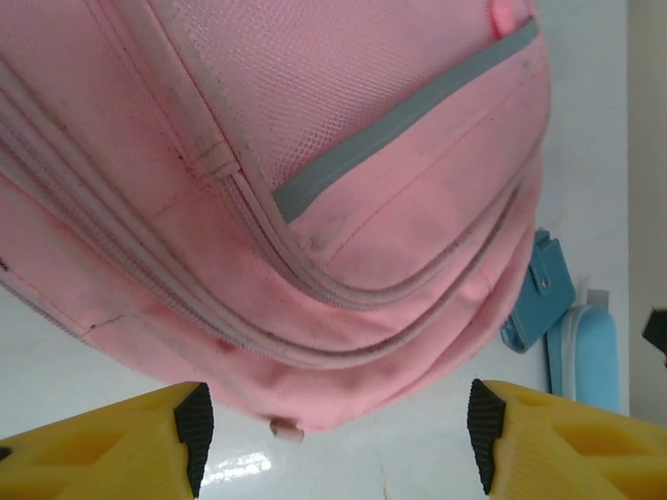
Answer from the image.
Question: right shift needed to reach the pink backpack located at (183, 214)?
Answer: nope

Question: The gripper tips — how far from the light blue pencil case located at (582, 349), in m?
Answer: 0.359 meters from the fingertips.

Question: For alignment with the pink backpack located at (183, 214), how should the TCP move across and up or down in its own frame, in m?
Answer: It's 0.047 meters left and 0.028 meters up.

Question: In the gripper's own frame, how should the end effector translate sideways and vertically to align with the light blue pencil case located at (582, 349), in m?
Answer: Move 0.221 meters right and 0.175 meters down.

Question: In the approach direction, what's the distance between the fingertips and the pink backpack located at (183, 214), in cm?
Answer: Roughly 4.4 centimeters.

